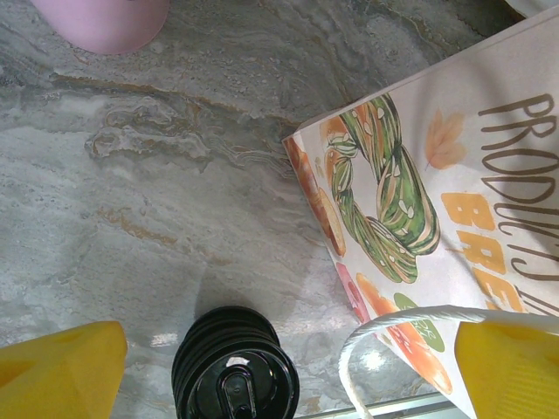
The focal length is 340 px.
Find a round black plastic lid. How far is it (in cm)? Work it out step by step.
Pixel: (233, 373)
Endpoints: (174, 363), (292, 363)
Span in pixels = 292 - 174 = 118 px
True span ≈ 9.5 cm
Depth = focal length · true span / span in pixels = 340 · 9.5 / 118 = 27.4 cm
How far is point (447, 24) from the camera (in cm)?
37.0
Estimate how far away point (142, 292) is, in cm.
30.9
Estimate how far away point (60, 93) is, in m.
0.286
